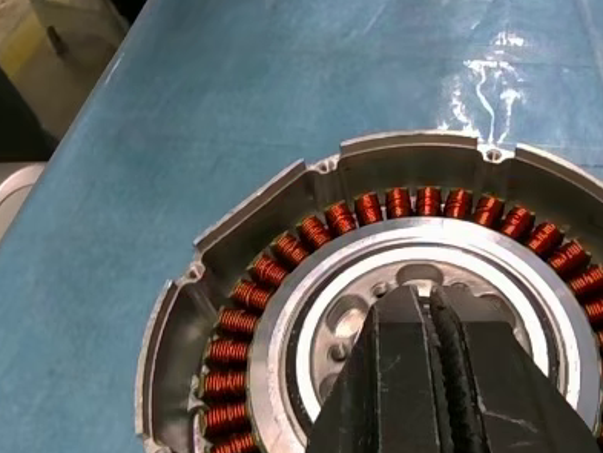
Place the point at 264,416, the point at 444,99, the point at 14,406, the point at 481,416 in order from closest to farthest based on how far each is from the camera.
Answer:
the point at 481,416
the point at 264,416
the point at 14,406
the point at 444,99

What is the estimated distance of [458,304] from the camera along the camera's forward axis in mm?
91

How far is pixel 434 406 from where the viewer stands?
6.5cm

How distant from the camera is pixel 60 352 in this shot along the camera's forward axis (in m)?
0.164

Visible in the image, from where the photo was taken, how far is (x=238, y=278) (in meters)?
0.128

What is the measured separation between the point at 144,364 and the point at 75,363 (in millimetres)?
61

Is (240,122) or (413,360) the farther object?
(240,122)

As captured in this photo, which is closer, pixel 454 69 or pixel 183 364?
pixel 183 364

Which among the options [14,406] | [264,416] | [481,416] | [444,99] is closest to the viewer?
[481,416]

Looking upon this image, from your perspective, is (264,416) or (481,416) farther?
(264,416)

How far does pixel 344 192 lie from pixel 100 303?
0.078 meters

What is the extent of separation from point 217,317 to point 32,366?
0.068 metres

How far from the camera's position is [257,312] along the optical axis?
12.2cm

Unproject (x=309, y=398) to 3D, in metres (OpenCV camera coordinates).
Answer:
(0.002, 0.030, 0.106)

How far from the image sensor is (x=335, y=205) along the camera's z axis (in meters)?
0.135

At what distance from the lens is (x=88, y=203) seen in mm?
192

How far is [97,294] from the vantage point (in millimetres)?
172

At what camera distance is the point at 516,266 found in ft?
0.371

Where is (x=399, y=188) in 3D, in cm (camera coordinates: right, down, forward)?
(2.2, -0.8, 13.4)

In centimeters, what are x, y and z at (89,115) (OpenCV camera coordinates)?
(-7.2, -3.8, 21.6)

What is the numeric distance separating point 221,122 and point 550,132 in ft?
0.335

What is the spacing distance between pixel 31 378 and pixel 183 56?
0.398ft
